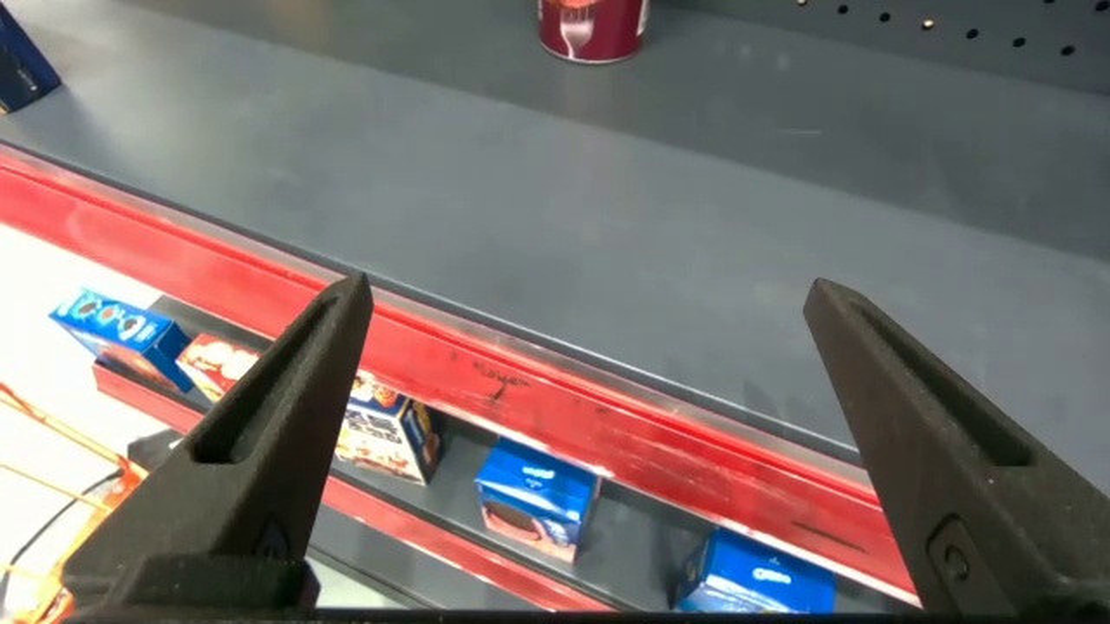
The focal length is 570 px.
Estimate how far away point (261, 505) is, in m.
0.075
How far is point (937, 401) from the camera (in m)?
0.090
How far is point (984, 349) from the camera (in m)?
0.245
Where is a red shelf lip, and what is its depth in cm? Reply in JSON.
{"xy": [741, 477], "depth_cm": 22.9}
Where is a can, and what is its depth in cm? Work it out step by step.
Position in the image: (592, 28)
Edges: (540, 32), (642, 32)
Size in pixels = 642 − 540 = 102 px
Actual size ≈ 6.4 cm
Depth = focal length × actual size ÷ size in pixels = 570 × 6.4 ÷ 102 = 35.8 cm
